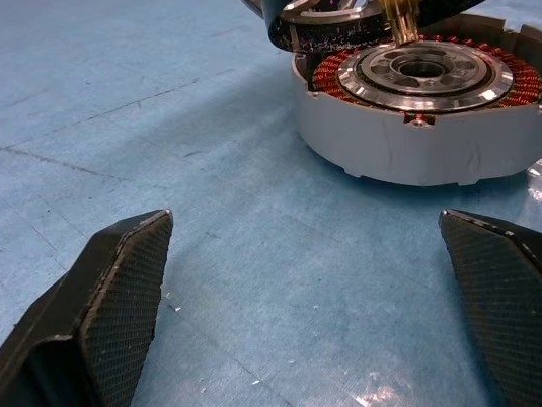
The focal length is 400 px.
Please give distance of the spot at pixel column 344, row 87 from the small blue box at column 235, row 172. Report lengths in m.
I can't see the small blue box here.
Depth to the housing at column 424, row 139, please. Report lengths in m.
Looks like 0.111 m.
